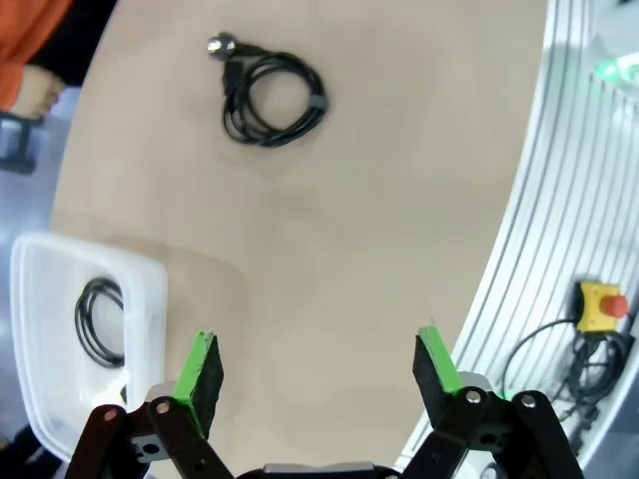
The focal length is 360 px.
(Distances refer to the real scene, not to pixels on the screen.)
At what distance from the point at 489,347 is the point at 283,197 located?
0.42 m

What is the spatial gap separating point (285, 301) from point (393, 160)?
205 mm

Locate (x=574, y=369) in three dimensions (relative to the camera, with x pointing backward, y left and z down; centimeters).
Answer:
(-50.2, -45.6, 22.0)

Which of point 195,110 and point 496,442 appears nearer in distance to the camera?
point 496,442

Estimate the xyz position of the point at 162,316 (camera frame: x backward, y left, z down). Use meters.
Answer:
(-0.417, 0.194, 0.088)

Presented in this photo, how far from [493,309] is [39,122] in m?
2.06

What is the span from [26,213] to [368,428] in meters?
1.96

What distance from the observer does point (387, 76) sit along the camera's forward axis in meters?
0.38

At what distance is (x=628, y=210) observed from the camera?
1.595ft

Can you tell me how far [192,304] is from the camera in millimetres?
437

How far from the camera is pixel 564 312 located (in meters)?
0.52

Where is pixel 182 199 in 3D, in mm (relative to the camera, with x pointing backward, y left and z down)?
(-422, 167, -58)

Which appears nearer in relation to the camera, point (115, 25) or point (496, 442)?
point (496, 442)

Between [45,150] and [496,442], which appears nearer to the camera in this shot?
[496,442]

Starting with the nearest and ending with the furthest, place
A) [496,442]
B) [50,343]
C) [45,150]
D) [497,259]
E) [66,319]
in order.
[496,442] < [50,343] < [66,319] < [497,259] < [45,150]

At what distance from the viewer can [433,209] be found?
0.39 meters

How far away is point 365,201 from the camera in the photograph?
39.7 centimetres

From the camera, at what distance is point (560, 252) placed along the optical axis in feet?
1.69

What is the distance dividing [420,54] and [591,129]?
0.38 metres

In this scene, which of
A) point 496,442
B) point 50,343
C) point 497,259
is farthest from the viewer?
point 497,259

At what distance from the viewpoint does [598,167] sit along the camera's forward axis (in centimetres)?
48.6

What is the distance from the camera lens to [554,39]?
46.9cm

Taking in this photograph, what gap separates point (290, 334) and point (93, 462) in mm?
363
